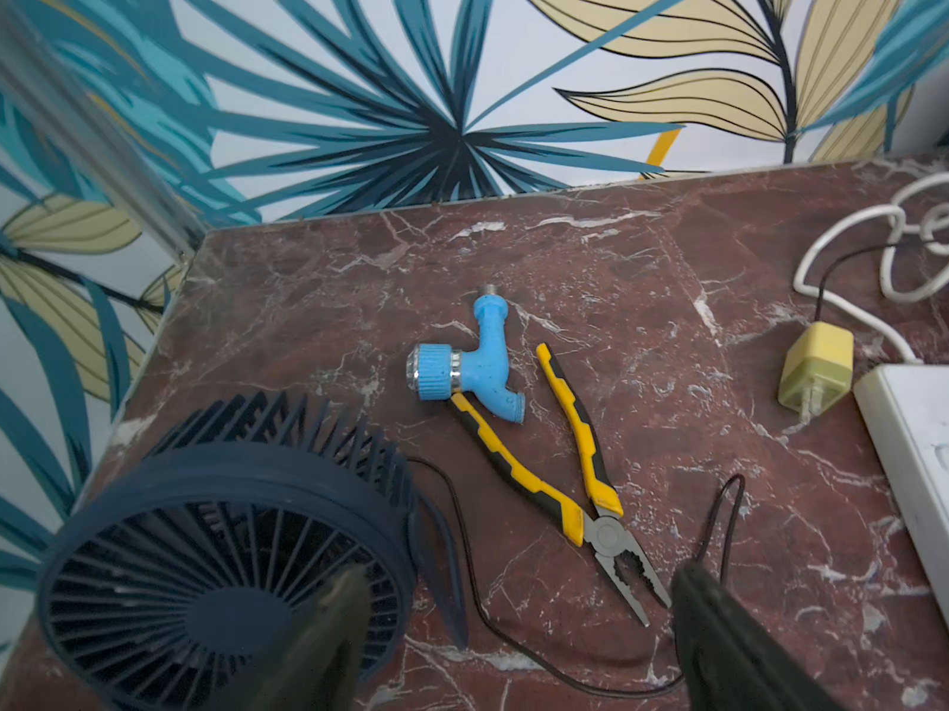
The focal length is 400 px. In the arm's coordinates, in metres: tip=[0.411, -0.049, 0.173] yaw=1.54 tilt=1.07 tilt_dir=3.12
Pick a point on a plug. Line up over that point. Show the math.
Plug: at (818, 359)
Where the gripper would land: (524, 619)
Gap right in the picture ≈ 0.188 m
Gap up in the picture ≈ 0.128 m
Picture right, in the arm's axes = (cos(yaw), sin(yaw)) = (cos(1.54), sin(1.54)) = (0.031, 1.000)
Picture up, in the arm's axes = (-sin(yaw), cos(yaw)) = (-1.000, 0.031)
Move = gap right × picture right + gap up × picture up = 0.188 × (0.031, 1.000) + 0.128 × (-1.000, 0.031) = (-0.122, 0.192) m
New position = tip + move = (0.411, -0.049) + (-0.122, 0.192) = (0.289, 0.143) m
Length of the move = √((-0.122)² + 0.192²) = 0.227 m
Lined up to begin with (within 0.02 m)? 0.227 ≥ 0.02, so no
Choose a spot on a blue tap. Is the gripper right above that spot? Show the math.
Blue tap: at (442, 371)
Where the gripper would land: (524, 619)
Gap right in the picture ≈ -0.053 m
Gap up in the picture ≈ 0.133 m
Picture right, in the arm's axes = (cos(yaw), sin(yaw)) = (cos(1.54), sin(1.54)) = (0.031, 1.000)
Picture up, in the arm's axes = (-sin(yaw), cos(yaw)) = (-1.000, 0.031)
Move = gap right × picture right + gap up × picture up = -0.053 × (0.031, 1.000) + 0.133 × (-1.000, 0.031) = (-0.135, -0.049) m
New position = tip + move = (0.411, -0.049) + (-0.135, -0.049) = (0.276, -0.098) m
Length of the move = √((-0.135)² + (-0.049)²) = 0.144 m
Lined up (within 0.02 m)? 0.144 ≥ 0.02, so no
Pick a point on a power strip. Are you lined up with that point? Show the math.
Power strip: at (929, 401)
Where the gripper would land: (524, 619)
Gap right in the picture ≈ 0.252 m
Gap up in the picture ≈ 0.104 m
Picture right, in the arm's axes = (cos(yaw), sin(yaw)) = (cos(1.54), sin(1.54)) = (0.031, 1.000)
Picture up, in the arm's axes = (-sin(yaw), cos(yaw)) = (-1.000, 0.031)
Move = gap right × picture right + gap up × picture up = 0.252 × (0.031, 1.000) + 0.104 × (-1.000, 0.031) = (-0.096, 0.255) m
New position = tip + move = (0.411, -0.049) + (-0.096, 0.255) = (0.315, 0.206) m
Length of the move = √((-0.096)² + 0.255²) = 0.272 m
Lined up (within 0.02 m)? 0.272 ≥ 0.02, so no
